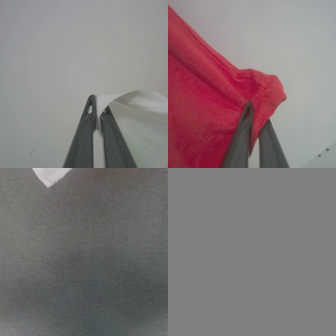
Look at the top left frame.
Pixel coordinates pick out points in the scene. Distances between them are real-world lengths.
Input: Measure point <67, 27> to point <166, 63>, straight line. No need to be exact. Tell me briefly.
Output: Best guess: 33 centimetres.
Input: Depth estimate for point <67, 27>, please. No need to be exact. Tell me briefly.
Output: Estimated at 34 centimetres.
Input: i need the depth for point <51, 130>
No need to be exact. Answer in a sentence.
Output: The depth is 36 centimetres.
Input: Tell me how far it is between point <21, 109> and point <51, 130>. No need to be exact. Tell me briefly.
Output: Close to 11 centimetres.
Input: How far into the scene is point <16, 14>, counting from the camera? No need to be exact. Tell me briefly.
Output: Depth: 33 centimetres.
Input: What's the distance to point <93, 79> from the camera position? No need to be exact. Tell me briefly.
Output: Around 36 centimetres.
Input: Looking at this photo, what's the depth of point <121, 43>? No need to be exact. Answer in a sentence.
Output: It's about 34 centimetres away.
